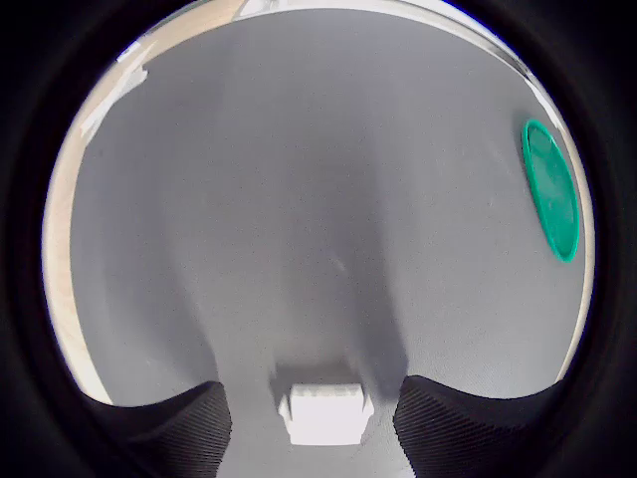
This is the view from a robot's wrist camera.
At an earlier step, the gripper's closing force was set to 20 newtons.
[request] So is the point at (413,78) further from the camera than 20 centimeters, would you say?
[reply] no
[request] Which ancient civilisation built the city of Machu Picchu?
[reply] The Inca civilisation
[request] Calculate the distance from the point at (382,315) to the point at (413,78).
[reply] roughly 9.2 centimeters
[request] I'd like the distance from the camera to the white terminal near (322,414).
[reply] roughly 7.2 centimeters
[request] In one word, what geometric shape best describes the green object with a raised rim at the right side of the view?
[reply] Oval
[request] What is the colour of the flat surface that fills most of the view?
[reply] The surface is grey.
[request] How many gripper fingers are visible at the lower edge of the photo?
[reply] Two
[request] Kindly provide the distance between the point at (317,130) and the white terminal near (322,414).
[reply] roughly 9.1 centimeters
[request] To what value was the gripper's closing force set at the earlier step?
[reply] 20 newtons
